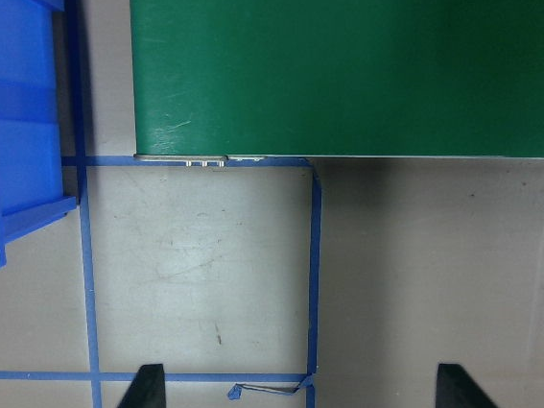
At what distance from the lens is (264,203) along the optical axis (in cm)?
46.9

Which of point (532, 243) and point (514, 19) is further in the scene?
point (532, 243)

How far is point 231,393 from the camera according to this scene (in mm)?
505

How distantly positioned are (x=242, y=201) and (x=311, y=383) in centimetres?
22.4

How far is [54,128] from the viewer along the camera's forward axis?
0.444 m

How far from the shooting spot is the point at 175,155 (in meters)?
0.390

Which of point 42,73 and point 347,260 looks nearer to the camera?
point 42,73

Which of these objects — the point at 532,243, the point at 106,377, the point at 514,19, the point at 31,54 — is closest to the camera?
the point at 514,19

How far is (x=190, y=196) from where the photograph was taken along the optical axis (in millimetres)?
469

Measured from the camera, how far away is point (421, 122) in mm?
384

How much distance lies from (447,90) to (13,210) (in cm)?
38.1

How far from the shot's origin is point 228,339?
19.52 inches

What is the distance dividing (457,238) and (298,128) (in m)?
0.220

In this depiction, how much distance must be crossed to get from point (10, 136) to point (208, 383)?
0.329m

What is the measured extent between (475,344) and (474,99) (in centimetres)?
27.6

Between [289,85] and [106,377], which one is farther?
[106,377]

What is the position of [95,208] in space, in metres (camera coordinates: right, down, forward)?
(-0.188, 0.005, 0.472)

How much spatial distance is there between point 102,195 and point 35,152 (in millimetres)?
82

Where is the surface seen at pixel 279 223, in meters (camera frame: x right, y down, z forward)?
(0.008, 0.021, 0.473)

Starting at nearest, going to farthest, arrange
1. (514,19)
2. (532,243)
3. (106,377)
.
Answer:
(514,19), (532,243), (106,377)

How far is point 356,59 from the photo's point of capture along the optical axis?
0.376 meters

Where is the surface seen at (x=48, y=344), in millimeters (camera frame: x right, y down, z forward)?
(-253, 159, 499)

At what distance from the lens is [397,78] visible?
14.89 inches
